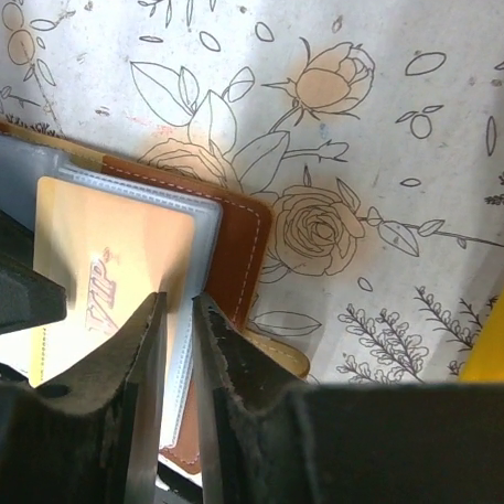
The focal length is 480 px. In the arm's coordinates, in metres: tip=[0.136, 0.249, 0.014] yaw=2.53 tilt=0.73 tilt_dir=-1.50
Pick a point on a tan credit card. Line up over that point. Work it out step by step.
Tan credit card: pixel (113, 242)
Where the gripper would land: (193, 291)
Gap right in the image: about -0.023 m
Gap up in the image: about 0.018 m
Image right, in the arm's axes = (cos(yaw), sin(yaw)) = (cos(2.53), sin(2.53)) = (-0.819, 0.574)
Image up, in the arm's axes = (-sin(yaw), cos(yaw)) = (-0.574, -0.819)
Move = gap right * image right + gap up * image up = -0.023 * (-0.819, 0.574) + 0.018 * (-0.574, -0.819) = (0.009, -0.028) m
Goal = tip + move = (0.136, 0.249) + (0.009, -0.028) = (0.145, 0.221) m
Length of the move = sqrt(0.009^2 + (-0.028)^2) = 0.029 m
Lined up before moving (within 0.02 m)? 0.029 >= 0.02, so no
